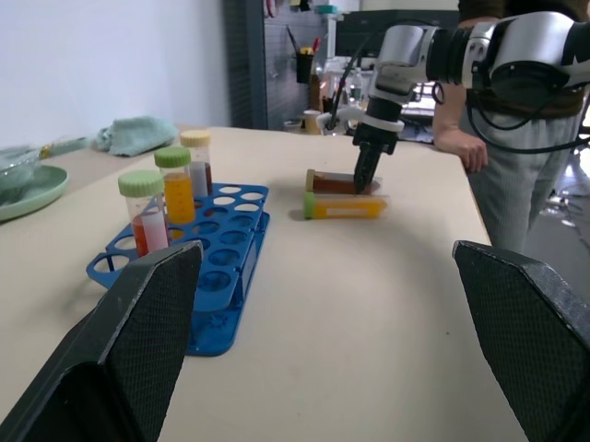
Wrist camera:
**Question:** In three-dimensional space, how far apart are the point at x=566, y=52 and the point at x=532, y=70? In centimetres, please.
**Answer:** 3.1 centimetres

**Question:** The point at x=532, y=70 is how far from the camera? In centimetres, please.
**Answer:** 32.9 centimetres

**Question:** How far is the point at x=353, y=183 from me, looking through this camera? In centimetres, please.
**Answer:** 51.2 centimetres

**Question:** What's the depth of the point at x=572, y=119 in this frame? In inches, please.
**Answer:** 33.5 inches

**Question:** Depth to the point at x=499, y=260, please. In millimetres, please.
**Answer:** 80 millimetres

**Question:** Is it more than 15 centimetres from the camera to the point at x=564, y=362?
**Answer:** no

